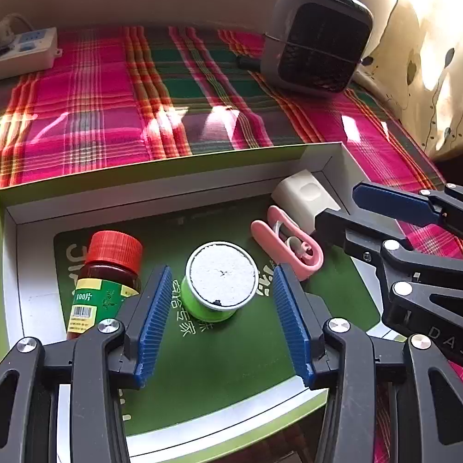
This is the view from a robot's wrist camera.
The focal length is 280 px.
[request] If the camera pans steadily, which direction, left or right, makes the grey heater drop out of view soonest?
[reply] left
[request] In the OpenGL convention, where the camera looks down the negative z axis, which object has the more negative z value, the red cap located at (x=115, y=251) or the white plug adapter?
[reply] the white plug adapter
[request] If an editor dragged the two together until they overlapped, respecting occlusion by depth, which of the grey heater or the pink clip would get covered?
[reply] the grey heater
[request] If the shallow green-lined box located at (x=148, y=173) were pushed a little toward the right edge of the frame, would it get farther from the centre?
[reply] no
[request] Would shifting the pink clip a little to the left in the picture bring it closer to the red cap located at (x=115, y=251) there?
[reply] yes
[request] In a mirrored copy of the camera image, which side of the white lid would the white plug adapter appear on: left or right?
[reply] left
